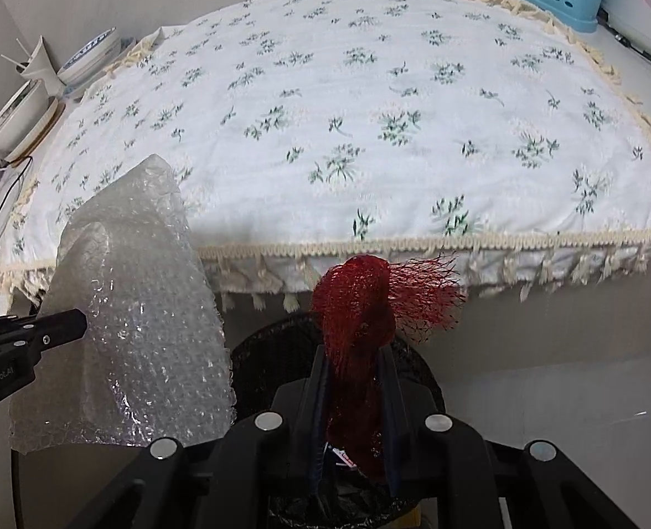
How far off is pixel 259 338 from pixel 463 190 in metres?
0.313

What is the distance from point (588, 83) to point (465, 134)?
0.200 metres

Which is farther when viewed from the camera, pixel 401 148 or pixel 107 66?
pixel 107 66

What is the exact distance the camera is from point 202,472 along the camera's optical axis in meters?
0.064

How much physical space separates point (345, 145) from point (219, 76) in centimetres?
23.7

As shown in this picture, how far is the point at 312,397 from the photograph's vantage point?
8.4cm

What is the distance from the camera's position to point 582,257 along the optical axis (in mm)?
200

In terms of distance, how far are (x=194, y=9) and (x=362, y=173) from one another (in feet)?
2.014

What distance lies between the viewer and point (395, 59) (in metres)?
0.311

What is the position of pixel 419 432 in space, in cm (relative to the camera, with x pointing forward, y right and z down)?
(7.1, 2.2, 4.0)

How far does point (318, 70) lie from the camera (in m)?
0.325

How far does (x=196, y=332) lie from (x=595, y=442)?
1187 millimetres

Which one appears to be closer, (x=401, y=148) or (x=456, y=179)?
(x=456, y=179)

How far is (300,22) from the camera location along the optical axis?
16.15 inches

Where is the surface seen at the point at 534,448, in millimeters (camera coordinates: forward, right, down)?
(58, 46, 42)

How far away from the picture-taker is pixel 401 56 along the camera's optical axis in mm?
313

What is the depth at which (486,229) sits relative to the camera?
203 mm

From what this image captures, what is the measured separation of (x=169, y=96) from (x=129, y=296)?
0.325 metres

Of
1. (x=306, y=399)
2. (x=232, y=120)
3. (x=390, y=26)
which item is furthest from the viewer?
(x=390, y=26)

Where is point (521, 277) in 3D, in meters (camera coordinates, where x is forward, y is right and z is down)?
(0.228, 0.148, 0.009)

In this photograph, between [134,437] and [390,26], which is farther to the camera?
[390,26]

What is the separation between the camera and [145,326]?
16.5 cm

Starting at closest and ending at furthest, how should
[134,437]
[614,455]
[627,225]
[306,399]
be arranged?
1. [306,399]
2. [134,437]
3. [627,225]
4. [614,455]
